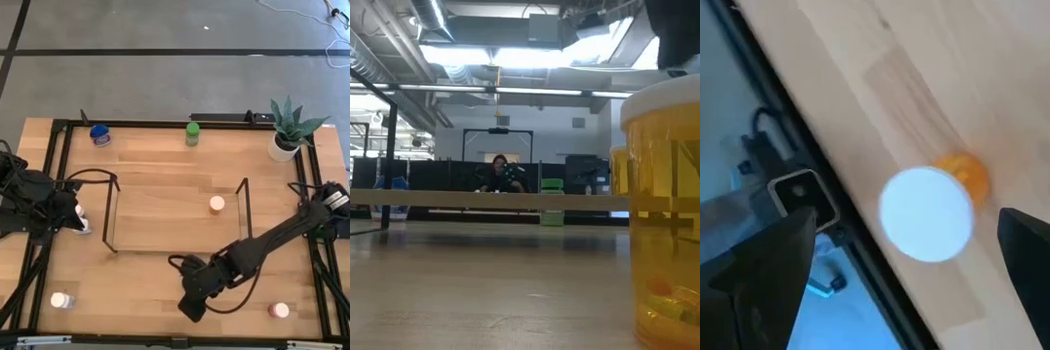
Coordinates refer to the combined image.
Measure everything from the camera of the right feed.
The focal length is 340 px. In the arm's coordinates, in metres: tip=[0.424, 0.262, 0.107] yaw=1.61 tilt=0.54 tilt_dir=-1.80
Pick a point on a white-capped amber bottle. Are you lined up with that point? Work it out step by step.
White-capped amber bottle: pixel (928, 210)
Going straight down, the gripper lands at: (960, 184)
Error right in the picture ≈ -0.014 m
Error up in the picture ≈ -0.013 m
Picture right, in the arm's axes = (cos(yaw), sin(yaw)) = (cos(1.61), sin(1.61)) = (-0.039, 0.999)
Picture up, in the arm's axes = (-sin(yaw), cos(yaw)) = (-0.999, -0.039)
Move = error right × picture right + error up × picture up = -0.014 × (-0.039, 0.999) + (-0.013) × (-0.999, -0.039) = (0.014, -0.013) m
Target = tip + move = (0.424, 0.262) + (0.014, -0.013) = (0.438, 0.249) m
Distance to move = √(0.014² + (-0.013)²) = 0.019 m
Lined up (within 0.02 m)? 0.019 < 0.02, so yes
